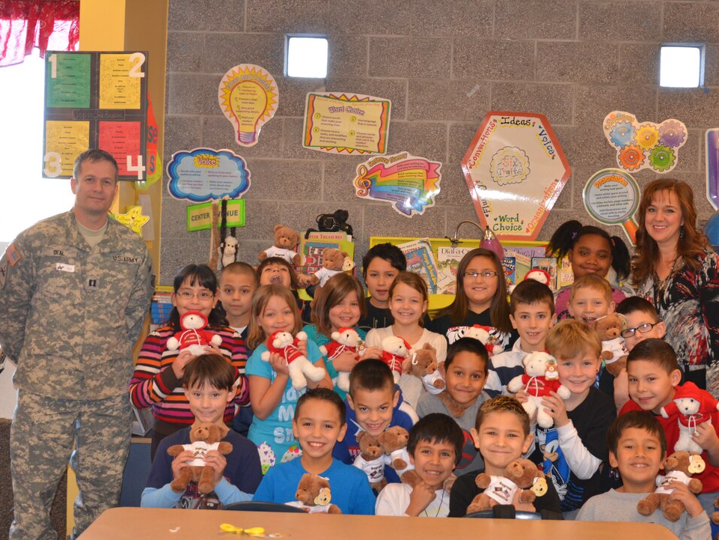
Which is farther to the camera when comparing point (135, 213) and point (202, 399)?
point (135, 213)

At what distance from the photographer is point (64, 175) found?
3.22m

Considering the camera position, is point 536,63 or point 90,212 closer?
point 90,212

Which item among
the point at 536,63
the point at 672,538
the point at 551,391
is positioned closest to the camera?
the point at 672,538

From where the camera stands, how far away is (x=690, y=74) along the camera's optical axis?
4.40 m

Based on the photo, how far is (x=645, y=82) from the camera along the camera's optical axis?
4401mm

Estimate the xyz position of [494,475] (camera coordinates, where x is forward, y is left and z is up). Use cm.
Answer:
(228, -38, -58)

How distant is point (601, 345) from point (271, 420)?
112 cm

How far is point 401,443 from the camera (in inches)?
96.4

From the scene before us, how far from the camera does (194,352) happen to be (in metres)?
2.66

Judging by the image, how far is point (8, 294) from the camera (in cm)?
281

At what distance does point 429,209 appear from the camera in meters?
4.46

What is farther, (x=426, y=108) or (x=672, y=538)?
(x=426, y=108)

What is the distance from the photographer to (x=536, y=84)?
441cm

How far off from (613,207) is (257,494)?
114 inches

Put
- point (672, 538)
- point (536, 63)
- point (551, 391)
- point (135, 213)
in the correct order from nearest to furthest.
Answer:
1. point (672, 538)
2. point (551, 391)
3. point (135, 213)
4. point (536, 63)

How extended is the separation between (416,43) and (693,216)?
2.07 metres

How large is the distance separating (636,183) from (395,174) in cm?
133

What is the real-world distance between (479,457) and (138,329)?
134 cm

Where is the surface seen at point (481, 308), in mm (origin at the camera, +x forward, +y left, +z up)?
(2991, -453, -145)

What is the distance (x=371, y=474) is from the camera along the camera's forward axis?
8.19 ft

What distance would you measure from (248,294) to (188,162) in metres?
1.63

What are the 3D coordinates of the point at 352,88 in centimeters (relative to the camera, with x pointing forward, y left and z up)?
(445, 4, 100)
